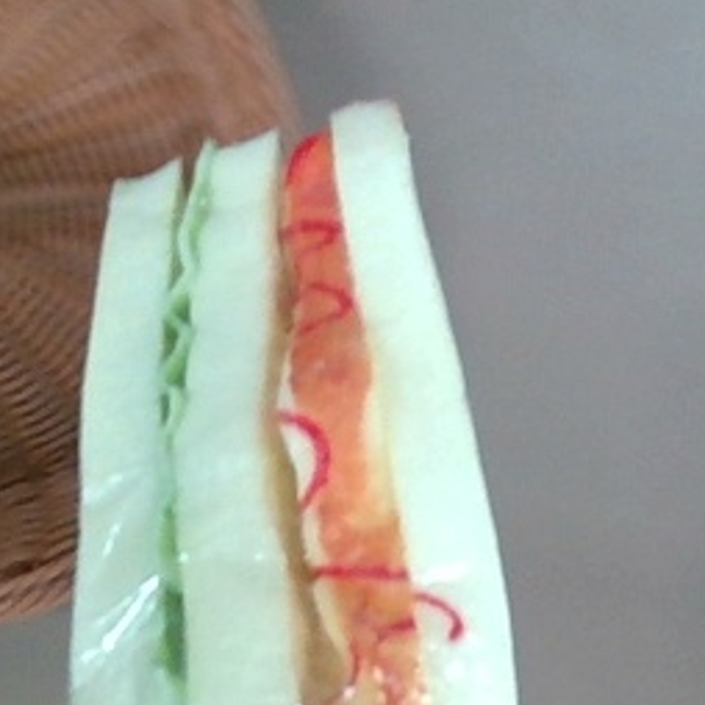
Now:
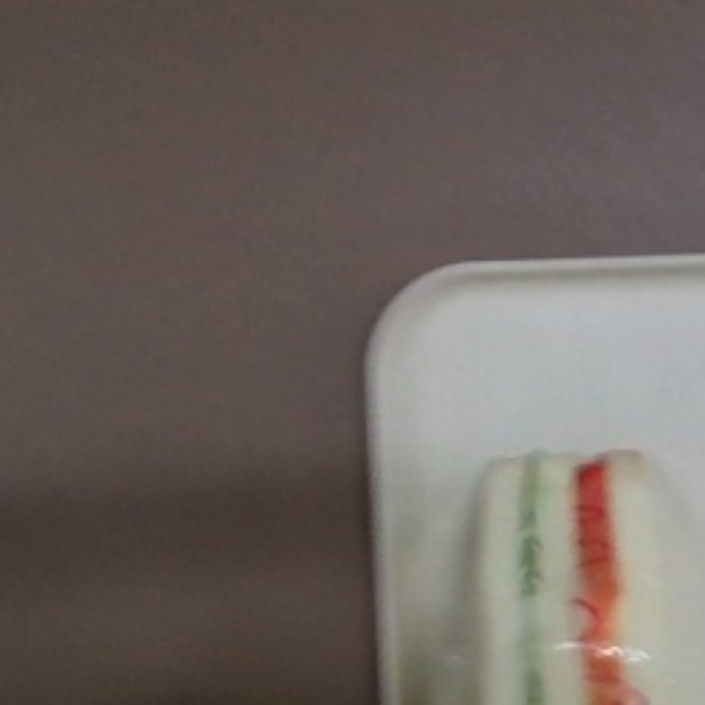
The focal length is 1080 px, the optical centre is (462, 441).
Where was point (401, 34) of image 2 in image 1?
out of view
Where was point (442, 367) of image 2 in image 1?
out of view
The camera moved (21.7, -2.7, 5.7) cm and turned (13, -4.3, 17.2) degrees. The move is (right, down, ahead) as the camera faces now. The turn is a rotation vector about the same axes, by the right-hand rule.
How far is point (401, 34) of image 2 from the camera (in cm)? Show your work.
Same point in image 1: out of view, so can't triangulate
Estimated depth: about 34.0 cm
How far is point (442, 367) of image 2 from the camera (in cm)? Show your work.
Same point in image 1: out of view, so can't triangulate
Estimated depth: about 34.6 cm
